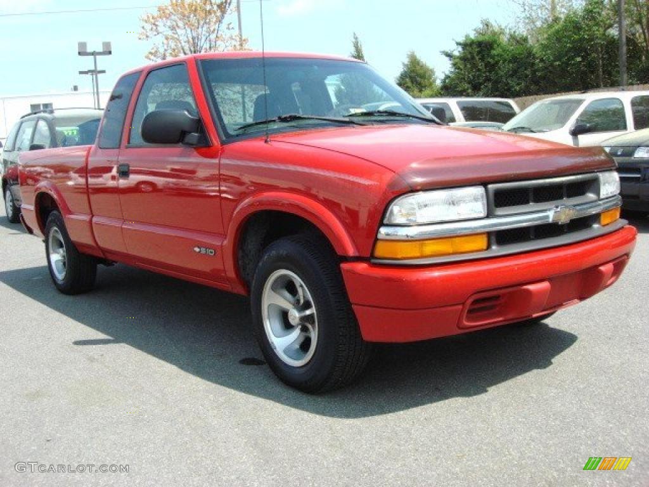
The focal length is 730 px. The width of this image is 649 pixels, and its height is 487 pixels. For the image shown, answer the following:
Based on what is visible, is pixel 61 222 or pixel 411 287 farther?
pixel 61 222

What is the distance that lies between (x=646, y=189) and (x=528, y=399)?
568 centimetres

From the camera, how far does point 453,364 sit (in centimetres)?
407

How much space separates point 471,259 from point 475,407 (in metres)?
0.76

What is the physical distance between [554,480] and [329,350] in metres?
1.18

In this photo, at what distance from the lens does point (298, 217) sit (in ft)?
12.8

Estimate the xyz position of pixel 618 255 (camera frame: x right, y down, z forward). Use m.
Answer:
(1.55, 0.06, 3.83)

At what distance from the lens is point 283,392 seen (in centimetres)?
380

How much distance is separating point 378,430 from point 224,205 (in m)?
1.57

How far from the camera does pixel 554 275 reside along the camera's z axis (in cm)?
343

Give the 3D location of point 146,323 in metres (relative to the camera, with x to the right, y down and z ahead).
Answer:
(-1.31, 0.59, 5.34)

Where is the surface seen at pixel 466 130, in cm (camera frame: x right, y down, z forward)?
(84, -67, 430)

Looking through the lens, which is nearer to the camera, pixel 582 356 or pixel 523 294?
pixel 523 294

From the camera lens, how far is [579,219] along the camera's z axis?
374 centimetres

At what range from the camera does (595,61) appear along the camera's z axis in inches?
1005

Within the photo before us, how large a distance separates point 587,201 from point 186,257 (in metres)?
2.36

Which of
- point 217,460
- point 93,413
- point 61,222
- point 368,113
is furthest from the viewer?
point 61,222

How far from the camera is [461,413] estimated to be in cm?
343

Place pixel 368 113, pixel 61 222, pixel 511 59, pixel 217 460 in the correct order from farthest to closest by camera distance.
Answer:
1. pixel 511 59
2. pixel 61 222
3. pixel 368 113
4. pixel 217 460

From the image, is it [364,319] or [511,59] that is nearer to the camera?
[364,319]

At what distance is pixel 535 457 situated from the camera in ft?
9.70

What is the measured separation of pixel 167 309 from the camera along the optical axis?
574cm

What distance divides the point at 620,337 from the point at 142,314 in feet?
11.3
